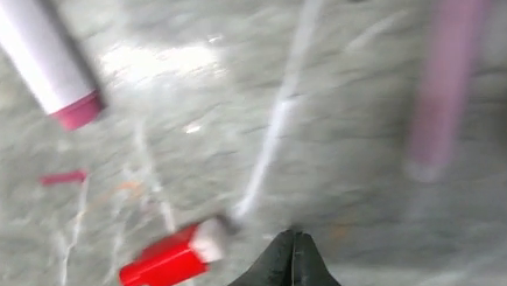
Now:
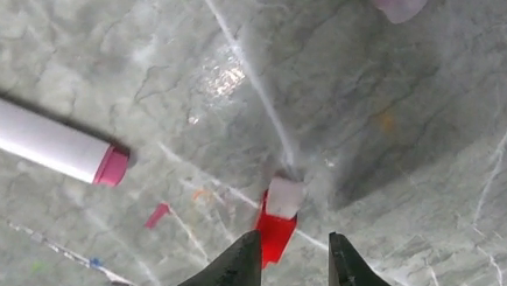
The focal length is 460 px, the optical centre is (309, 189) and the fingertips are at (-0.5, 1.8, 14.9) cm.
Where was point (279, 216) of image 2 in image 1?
[197, 254]
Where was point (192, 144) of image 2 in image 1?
[168, 145]
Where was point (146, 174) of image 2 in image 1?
[95, 137]
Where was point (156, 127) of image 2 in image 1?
[149, 110]
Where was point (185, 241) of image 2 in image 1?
[68, 218]
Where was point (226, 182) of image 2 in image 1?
[166, 194]
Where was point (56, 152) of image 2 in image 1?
[42, 61]
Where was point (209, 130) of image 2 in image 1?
[195, 145]
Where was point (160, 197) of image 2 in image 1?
[86, 165]
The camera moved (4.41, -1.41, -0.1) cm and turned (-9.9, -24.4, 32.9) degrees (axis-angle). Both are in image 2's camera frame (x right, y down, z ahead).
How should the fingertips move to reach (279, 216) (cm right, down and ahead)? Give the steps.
In image 1: (197, 254)
Lens distortion: small
Without the rotation = (197, 254) rotated by (9.9, 24.4, -32.9) degrees = (416, 171)
Disparity in x = 416 - 279 = 137 px
Pixels from centre = 416 - 309 = 107 px
Depth = (focal length * move right - pixels from centre * move ahead) / disparity = (460 * 4.41 - 107 * (-0.1)) / 137 = (2028.6 - (-10.7)) / 137 = 2039.3 / 137 = 14.9 cm
Right of the camera = (x - centre x) * depth / focal length = (279 - 309) * 14.9 / 460 = -1.0 cm
Down from the camera = (y - centre y) * depth / focal length = (216 - 189) * 14.9 / 460 = 0.9 cm
From the fingertips = (right, down, depth) - fingertips = (-1.0, 0.9, 14.9) - (-0.5, 1.8, 14.9) = (-0.5, -0.9, 0.0) cm
Between the fingers? maybe
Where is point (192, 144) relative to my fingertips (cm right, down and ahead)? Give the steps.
In image 1: (168, 145)
Lens distortion: small
Without the rotation = (168, 145) rotated by (9.9, 24.4, -32.9) degrees = (334, 98)
Disparity in x = 334 - 192 = 142 px
Pixels from centre = 334 - 309 = 25 px
Depth = (focal length * move right - pixels from centre * move ahead) / disparity = (460 * 4.41 - 25 * (-0.1)) / 142 = (2028.6 - (-2.5)) / 142 = 2031.1 / 142 = 14.3 cm
Right of the camera = (x - centre x) * depth / focal length = (192 - 309) * 14.3 / 460 = -3.6 cm
Down from the camera = (y - centre y) * depth / focal length = (144 - 189) * 14.3 / 460 = -1.4 cm
From the fingertips = (right, down, depth) - fingertips = (-3.6, -1.4, 14.3) - (-0.5, 1.8, 14.9) = (-3.1, -3.2, -0.6) cm
Between the fingers? no
